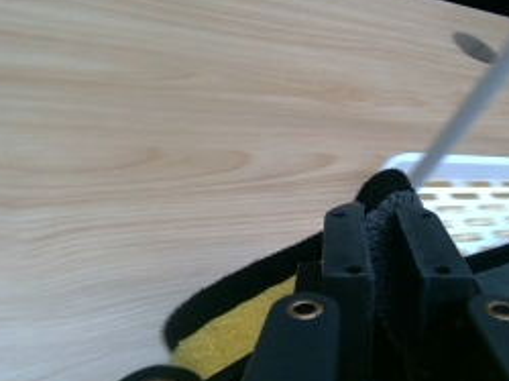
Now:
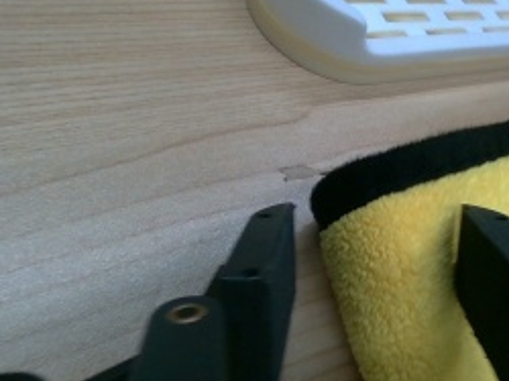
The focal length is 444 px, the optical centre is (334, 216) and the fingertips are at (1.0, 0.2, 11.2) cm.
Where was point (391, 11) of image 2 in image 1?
[456, 233]
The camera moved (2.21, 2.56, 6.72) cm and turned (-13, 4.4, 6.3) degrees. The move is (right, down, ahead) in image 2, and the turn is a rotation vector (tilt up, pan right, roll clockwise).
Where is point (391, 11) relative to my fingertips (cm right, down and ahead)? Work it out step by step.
Same point in image 1: (456, 233)
Lens distortion: small
Corrected for the turn = (456, 233) rotated by (13, -4.4, -6.3) degrees = (418, 120)
Parallax in y = 120 - 11 = 109 px
Pixels from centre = 120 - 216 = -96 px
Depth = (focal length · move down - pixels from centre · move ahead) / parallax = (444 · 2.56 - (-96) · 6.72) / 109 = (1136.64 - (-645.12)) / 109 = 1781.76 / 109 = 16.3 cm
Right of the camera = (x - centre x) · depth / focal length = (391 - 334) · 16.3 / 444 = 2.1 cm
Down from the camera = (y - centre y) · depth / focal length = (11 - 216) · 16.3 / 444 = -7.5 cm
Offset = (right, down, depth) - fingertips = (2.1, -7.5, 16.3) - (1.0, 0.2, 11.2) = (1.1, -7.7, 5.1) cm
Is that point where the fingertips would close? no
